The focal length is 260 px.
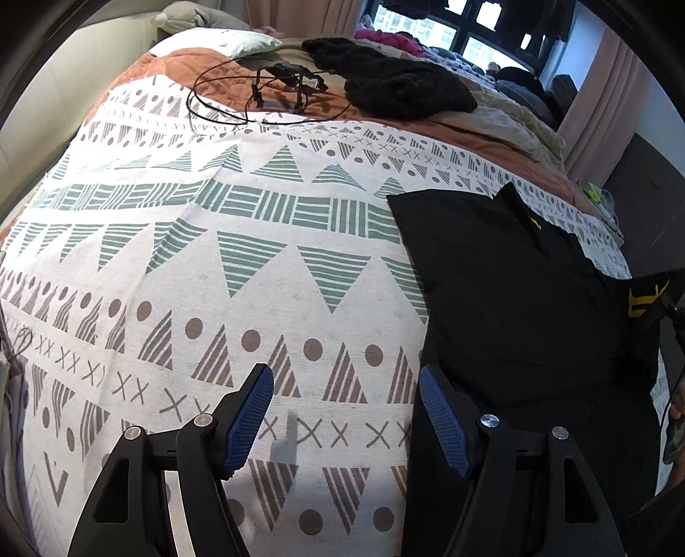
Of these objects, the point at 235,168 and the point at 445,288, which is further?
the point at 235,168

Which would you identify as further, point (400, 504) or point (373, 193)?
point (373, 193)

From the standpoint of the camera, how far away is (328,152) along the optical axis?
375 millimetres

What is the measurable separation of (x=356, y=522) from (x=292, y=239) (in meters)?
0.248

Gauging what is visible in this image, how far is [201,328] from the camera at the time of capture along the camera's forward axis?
0.580ft

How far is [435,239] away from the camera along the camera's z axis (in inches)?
10.71

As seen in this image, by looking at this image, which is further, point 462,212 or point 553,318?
point 462,212

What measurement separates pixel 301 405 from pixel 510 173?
68.0 cm

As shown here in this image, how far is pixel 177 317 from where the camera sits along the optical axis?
0.571 feet

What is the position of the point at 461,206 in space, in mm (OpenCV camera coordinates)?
(166, -127, 328)

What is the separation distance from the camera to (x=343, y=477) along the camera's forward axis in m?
0.138

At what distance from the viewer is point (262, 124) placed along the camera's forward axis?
0.412m

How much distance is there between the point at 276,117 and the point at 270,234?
1.196ft

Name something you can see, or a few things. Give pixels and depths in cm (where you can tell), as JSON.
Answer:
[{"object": "patterned bedspread", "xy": [179, 266], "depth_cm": 19.9}, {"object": "large black shirt", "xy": [505, 291], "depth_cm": 25.3}, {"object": "black cable", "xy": [223, 103]}]

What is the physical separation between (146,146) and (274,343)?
0.452 meters

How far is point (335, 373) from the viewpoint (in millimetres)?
184

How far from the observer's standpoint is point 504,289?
254 millimetres

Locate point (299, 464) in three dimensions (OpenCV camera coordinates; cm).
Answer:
(-2.7, 10.4, 13.7)
